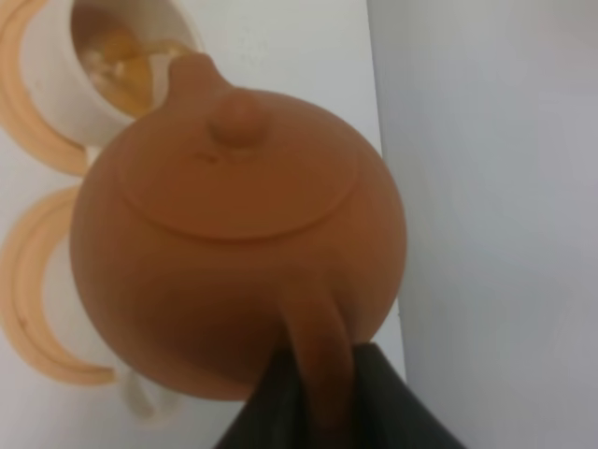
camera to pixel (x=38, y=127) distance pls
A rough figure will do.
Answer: 20 centimeters
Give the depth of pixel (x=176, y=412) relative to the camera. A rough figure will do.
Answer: 24 centimeters
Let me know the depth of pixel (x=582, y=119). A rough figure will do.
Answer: 32 centimeters
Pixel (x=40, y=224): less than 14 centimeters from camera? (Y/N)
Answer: N
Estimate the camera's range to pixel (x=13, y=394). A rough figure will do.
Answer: 19 centimeters
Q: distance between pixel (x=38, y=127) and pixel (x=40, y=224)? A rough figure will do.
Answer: 3 centimeters
